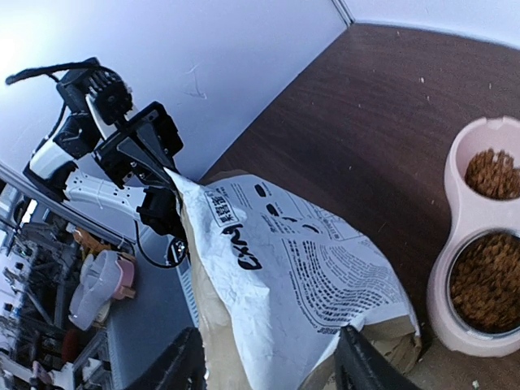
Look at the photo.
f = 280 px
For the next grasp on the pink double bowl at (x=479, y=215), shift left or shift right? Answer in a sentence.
From the hand's current position, the pink double bowl at (x=479, y=215) is to the right.
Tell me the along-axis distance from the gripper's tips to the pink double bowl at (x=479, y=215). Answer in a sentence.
Counting only the direction the gripper points, the pink double bowl at (x=479, y=215) is ahead of the jaw tips by 15.0 centimetres.
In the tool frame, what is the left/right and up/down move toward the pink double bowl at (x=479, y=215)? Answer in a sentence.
The in-plane displacement from the gripper axis to the pink double bowl at (x=479, y=215) amounts to 23.9 centimetres right and 3.4 centimetres down.
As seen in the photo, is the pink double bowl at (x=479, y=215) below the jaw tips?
No.
